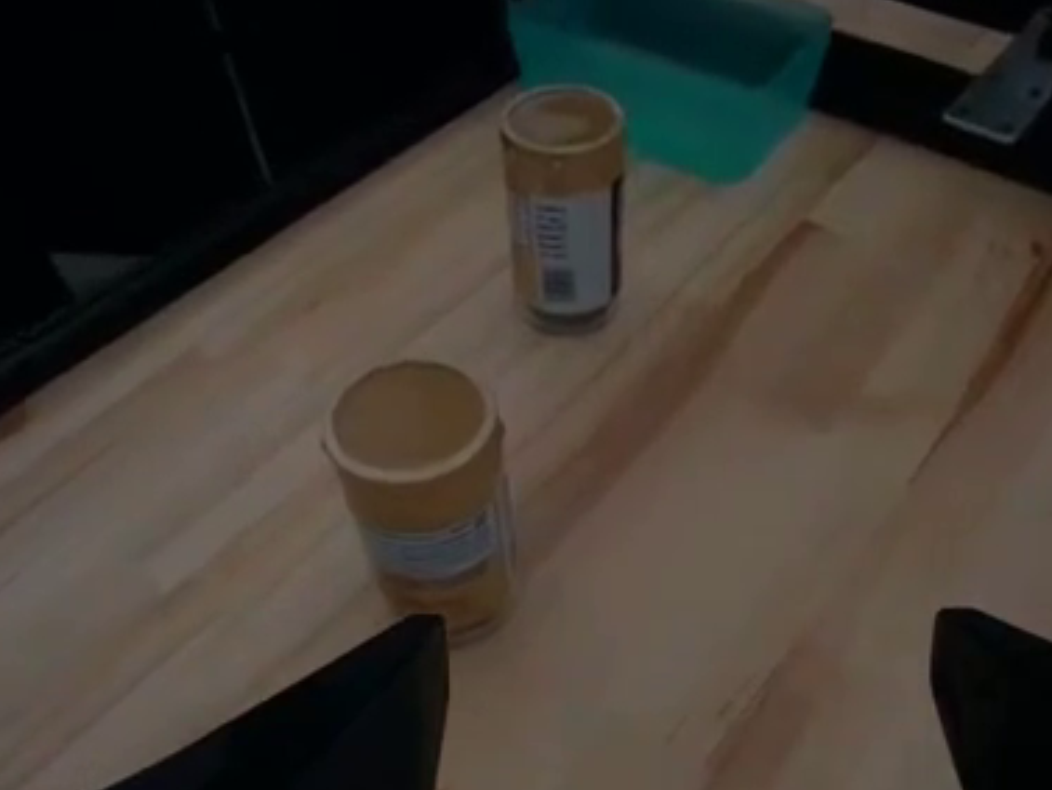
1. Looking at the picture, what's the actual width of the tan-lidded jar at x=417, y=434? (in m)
Around 0.055 m
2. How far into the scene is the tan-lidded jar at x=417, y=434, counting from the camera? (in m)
Around 0.302 m
